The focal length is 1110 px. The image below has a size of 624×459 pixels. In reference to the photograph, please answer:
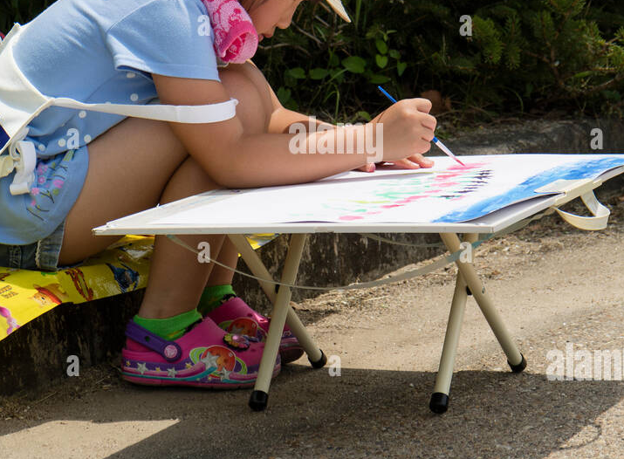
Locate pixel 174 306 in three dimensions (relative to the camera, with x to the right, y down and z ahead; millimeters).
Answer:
(-300, 168, 2437)

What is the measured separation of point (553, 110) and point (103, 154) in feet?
7.86

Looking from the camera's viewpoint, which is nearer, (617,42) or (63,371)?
(63,371)

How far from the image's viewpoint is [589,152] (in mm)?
4118

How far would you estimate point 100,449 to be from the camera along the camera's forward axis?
214 cm

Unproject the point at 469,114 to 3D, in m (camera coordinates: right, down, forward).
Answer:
(0.60, -0.44, 4.19)

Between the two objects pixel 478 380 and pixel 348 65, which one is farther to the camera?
pixel 348 65

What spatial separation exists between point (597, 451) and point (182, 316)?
93 centimetres

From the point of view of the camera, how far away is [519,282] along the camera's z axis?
3.21 meters

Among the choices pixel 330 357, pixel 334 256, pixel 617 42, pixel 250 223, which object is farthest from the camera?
pixel 617 42

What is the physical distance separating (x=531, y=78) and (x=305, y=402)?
6.76 ft

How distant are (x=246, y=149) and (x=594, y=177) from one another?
2.26 feet

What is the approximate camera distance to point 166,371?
2.44m

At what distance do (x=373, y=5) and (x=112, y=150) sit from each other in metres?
2.01

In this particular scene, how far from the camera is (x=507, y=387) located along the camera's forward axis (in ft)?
7.73

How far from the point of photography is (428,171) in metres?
2.38

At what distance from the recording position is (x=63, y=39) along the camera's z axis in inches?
89.8

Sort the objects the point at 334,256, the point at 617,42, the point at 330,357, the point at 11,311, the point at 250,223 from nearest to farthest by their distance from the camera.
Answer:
the point at 250,223
the point at 11,311
the point at 330,357
the point at 334,256
the point at 617,42

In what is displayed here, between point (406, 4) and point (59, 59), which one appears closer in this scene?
point (59, 59)

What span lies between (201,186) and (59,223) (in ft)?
1.02

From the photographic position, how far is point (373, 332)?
2896 millimetres

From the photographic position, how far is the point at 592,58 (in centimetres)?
380

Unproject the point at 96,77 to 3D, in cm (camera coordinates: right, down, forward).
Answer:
(-44, -31, 229)
